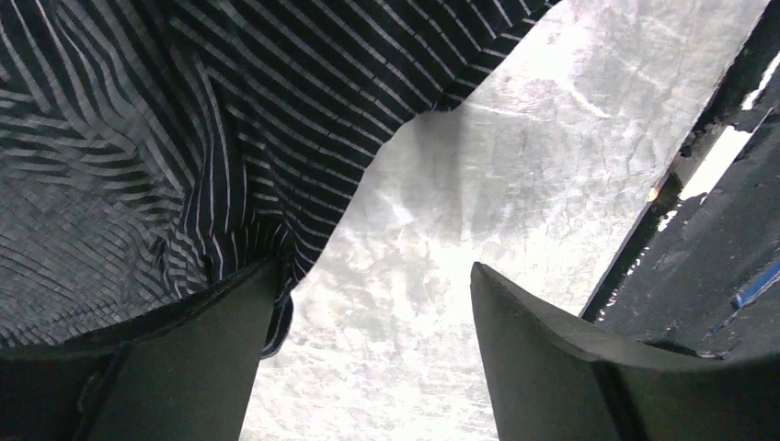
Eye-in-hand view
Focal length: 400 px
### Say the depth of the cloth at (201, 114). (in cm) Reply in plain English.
Estimated at 12.4 centimetres.

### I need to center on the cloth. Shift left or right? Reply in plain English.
Easy: left.

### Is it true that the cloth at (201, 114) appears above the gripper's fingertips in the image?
Yes.

